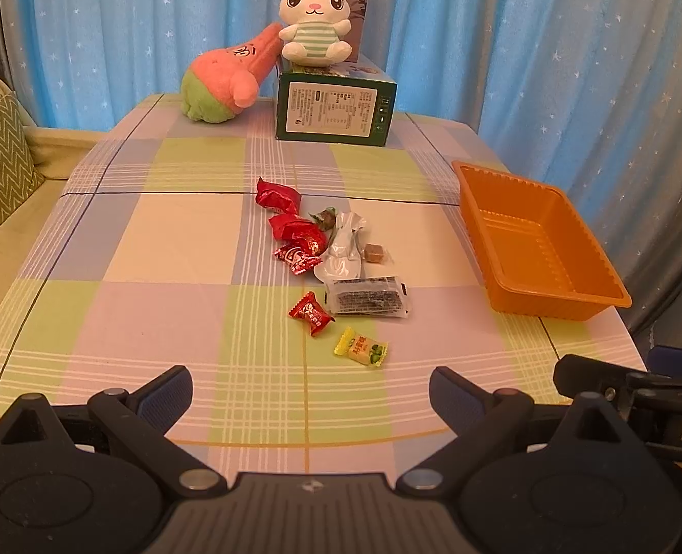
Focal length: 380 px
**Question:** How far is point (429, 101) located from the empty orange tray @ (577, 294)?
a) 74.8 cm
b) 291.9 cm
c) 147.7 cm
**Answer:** a)

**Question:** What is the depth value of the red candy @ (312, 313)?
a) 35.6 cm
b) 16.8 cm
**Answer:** a)

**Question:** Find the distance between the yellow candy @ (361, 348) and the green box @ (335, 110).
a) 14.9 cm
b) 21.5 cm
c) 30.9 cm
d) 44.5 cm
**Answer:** d)

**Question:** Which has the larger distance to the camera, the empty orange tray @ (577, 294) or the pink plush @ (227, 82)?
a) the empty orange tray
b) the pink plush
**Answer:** b)

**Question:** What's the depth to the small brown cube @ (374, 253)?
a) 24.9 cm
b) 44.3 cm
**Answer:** b)

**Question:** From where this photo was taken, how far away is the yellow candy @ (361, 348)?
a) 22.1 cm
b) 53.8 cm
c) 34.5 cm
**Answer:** c)

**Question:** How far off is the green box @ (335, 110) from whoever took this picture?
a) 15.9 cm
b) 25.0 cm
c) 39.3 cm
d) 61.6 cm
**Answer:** d)

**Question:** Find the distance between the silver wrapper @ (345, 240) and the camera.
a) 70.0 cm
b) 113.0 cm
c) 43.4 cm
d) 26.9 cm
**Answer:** c)

